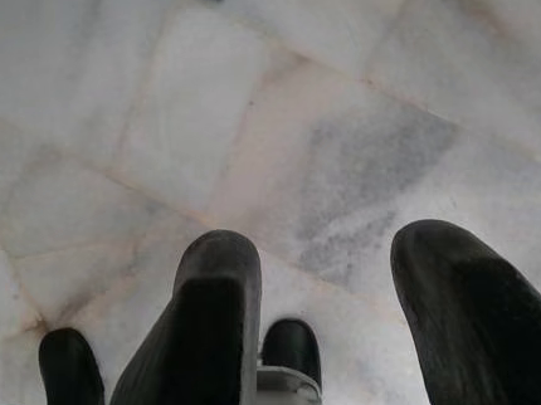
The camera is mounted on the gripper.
[request] So how far away from us is the spot at [190, 47] in this picture?
[reply] 26.6 inches.
[request] Please report the distance between the lens and the spot at [27, 144].
[reply] 26.7 inches.
[request] How far back from the lens is the spot at [69, 25]?
[reply] 27.4 inches.
[request] I'm checking: the spot at [50, 345] further than 20 inches from the camera? Answer yes or no.
[reply] Yes.
[request] What's the z-distance of the spot at [346, 55] from the camera?
[reply] 25.7 inches.
[request] The spot at [435, 177] — depth?
[reply] 24.7 inches.
